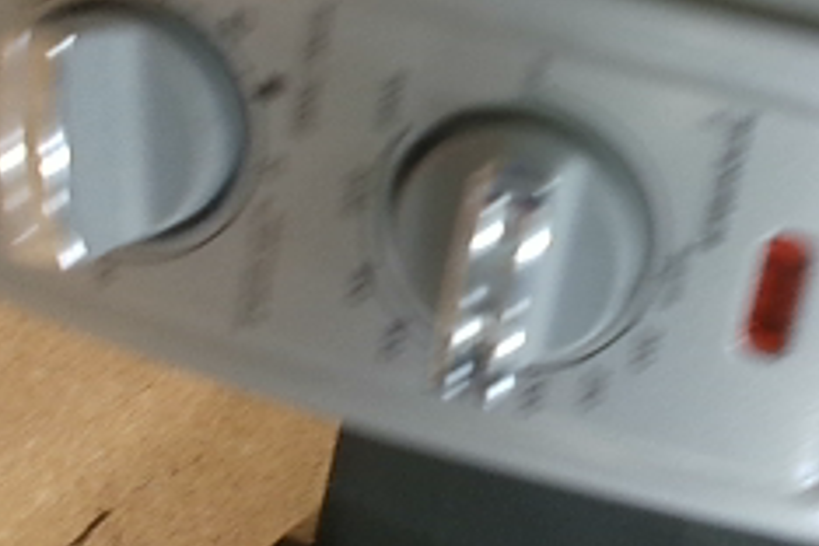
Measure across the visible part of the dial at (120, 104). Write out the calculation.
Actual span ≈ 3.5 cm
Edge pixels: (120, 5), (120, 250)
Span in the image = 250 - 5 = 245 px
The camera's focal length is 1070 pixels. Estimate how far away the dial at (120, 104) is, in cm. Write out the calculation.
Distance from the camera = focal length * actual span / span in the image = 1070 * 3.5 / 245 = 15.3 cm
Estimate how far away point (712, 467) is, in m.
0.160
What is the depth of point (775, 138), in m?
0.149
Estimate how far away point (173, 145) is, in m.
0.156
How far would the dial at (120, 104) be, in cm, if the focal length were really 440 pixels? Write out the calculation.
Distance from the camera = focal length * actual span / span in the image = 440 * 3.5 / 245 = 6.3 cm
